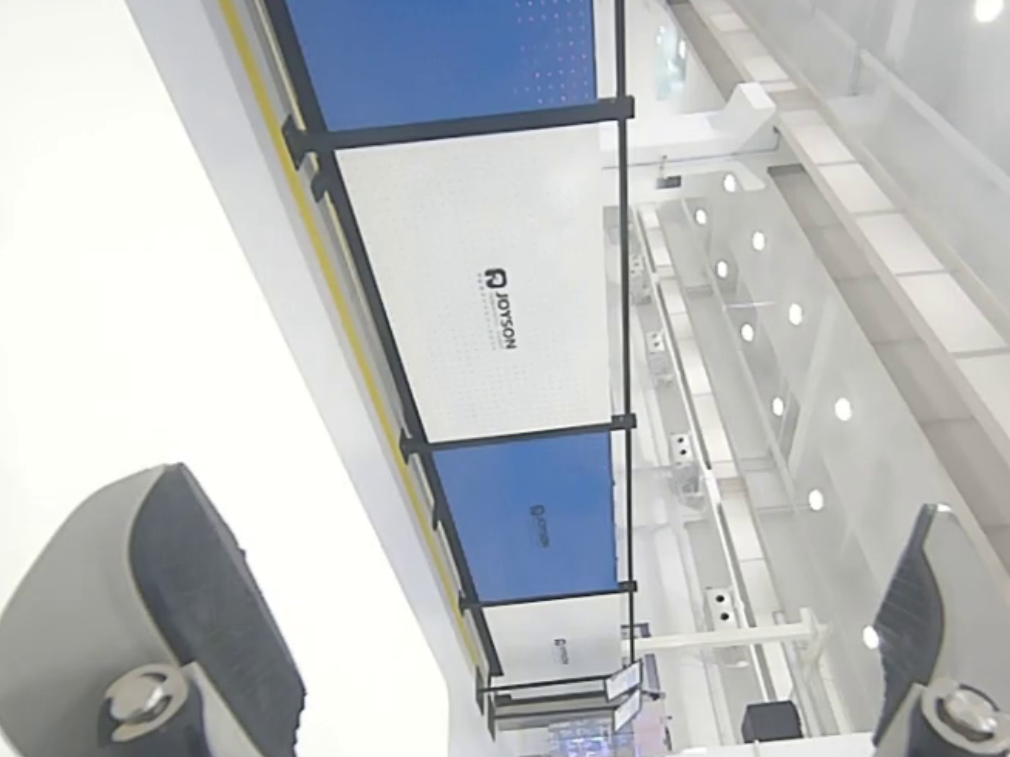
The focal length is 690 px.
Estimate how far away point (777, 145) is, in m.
6.158
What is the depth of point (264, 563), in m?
0.476
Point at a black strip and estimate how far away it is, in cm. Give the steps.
Location: (599, 112)
Edges: (304, 145), (634, 107)
Size in the image = √((634 − 304)² + (145 − 107)²) = 332 px
Real size ≈ 100.7 cm
Distance = focal length × real size / size in the image = 690 × 100.7 / 332 = 209.3 cm
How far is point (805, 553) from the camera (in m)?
6.172
